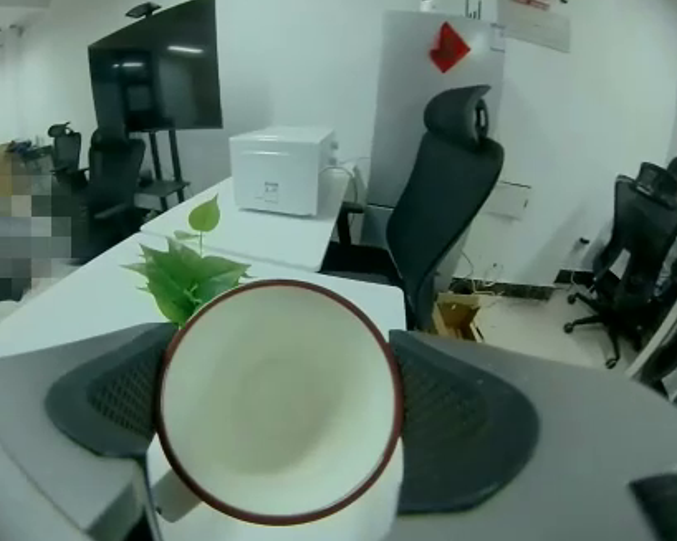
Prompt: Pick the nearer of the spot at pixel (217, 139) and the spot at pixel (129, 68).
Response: spot at pixel (129, 68)

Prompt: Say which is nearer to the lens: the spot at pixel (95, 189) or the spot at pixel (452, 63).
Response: spot at pixel (452, 63)

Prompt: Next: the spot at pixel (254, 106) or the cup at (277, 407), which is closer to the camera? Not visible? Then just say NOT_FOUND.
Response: cup at (277, 407)

